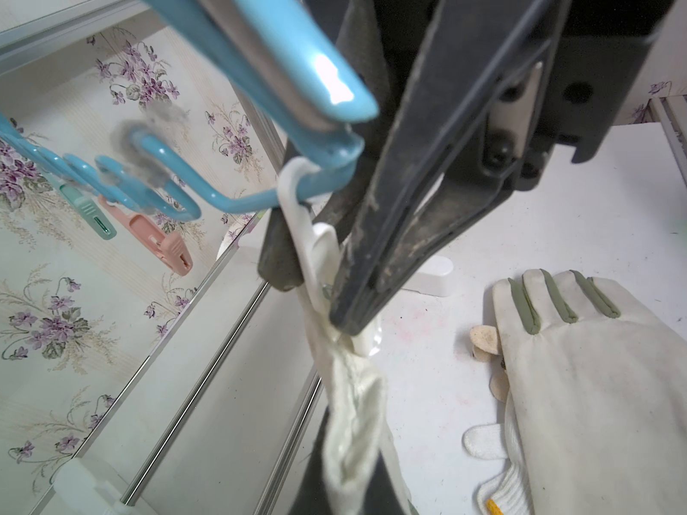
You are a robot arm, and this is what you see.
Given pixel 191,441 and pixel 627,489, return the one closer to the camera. pixel 627,489
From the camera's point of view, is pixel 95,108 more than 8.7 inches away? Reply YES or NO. YES
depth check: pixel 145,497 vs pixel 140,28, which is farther pixel 140,28
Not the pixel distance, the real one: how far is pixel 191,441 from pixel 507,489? about 14.2 inches
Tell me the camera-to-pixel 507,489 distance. about 9.7 inches
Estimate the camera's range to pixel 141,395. about 17.6 inches
